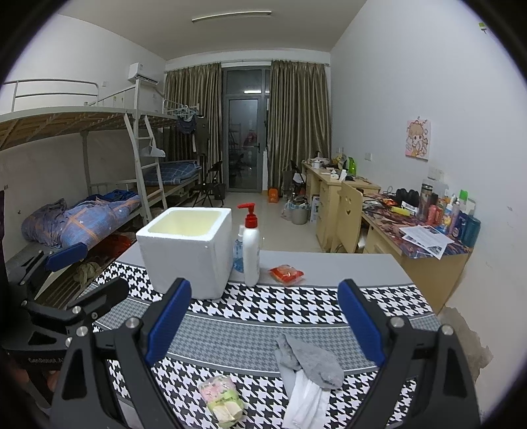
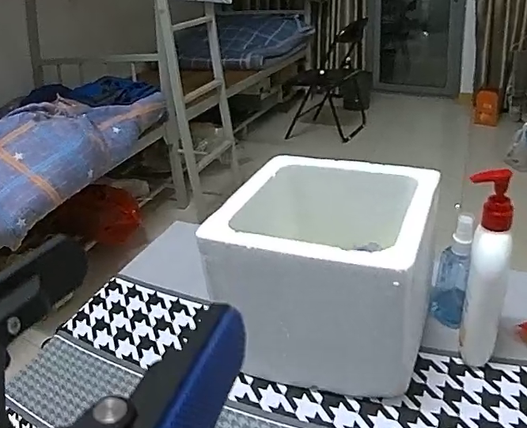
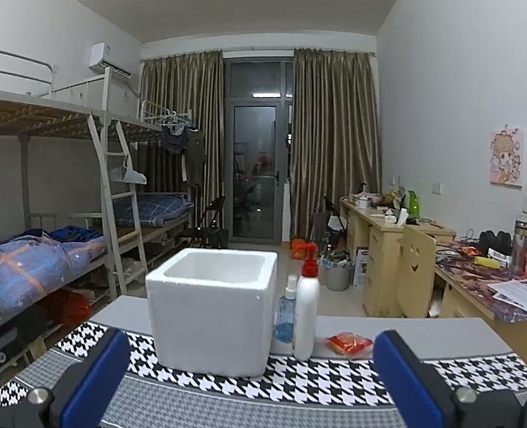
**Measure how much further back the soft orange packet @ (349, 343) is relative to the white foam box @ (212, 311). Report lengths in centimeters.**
9cm, approximately.

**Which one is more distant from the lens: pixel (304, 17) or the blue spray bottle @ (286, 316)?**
It would be pixel (304, 17).

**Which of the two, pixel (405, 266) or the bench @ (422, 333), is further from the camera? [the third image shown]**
Farther: pixel (405, 266)

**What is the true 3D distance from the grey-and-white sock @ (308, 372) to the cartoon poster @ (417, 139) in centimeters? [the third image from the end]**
Close to 163cm.

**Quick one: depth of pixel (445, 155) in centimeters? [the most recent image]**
The camera is 197cm from pixel (445, 155).

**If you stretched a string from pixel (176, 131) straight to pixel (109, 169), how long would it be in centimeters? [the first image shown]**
About 176cm apart.

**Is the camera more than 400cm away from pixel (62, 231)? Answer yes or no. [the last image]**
no

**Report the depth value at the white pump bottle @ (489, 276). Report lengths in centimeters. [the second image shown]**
Maybe 38cm.

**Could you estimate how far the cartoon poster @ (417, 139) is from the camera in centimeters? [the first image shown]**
The depth is 109cm.

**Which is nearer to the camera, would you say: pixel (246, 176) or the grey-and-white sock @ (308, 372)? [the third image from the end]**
The grey-and-white sock @ (308, 372) is nearer the lens.

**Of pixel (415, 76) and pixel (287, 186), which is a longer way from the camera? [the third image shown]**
Pixel (287, 186) is farther.

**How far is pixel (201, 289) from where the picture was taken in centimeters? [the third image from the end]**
The camera is 41cm from pixel (201, 289).

